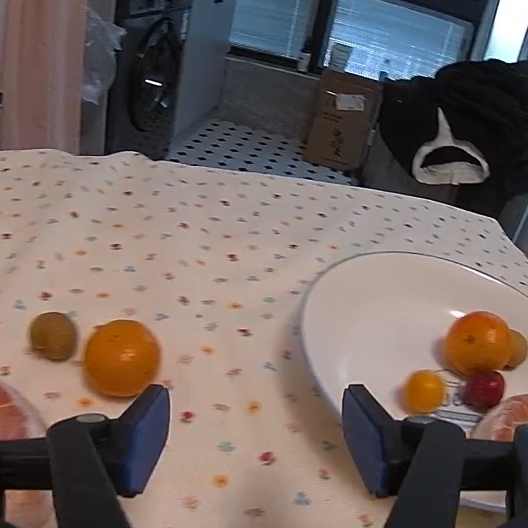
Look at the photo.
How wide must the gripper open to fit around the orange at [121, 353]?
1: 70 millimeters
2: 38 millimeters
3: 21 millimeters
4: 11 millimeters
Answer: 2
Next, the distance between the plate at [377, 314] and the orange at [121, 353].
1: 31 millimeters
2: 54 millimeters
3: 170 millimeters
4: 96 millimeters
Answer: 3
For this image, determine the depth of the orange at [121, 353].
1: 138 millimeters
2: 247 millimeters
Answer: 2
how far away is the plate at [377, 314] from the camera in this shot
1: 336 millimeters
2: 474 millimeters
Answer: 1
